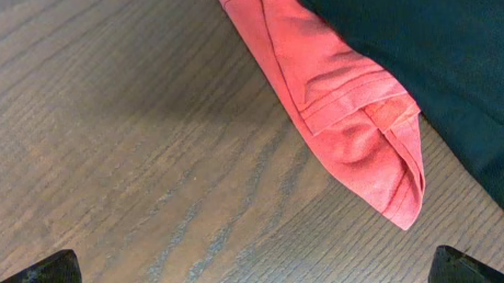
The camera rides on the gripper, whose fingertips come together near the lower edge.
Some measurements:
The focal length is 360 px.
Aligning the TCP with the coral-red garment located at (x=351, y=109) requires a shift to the right.
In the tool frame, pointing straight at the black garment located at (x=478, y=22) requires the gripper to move up.
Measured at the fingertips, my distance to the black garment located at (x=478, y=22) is 0.228m.
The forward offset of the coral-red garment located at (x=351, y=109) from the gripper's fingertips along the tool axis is 0.132m.
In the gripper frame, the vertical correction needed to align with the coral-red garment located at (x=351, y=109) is 0.004m up.
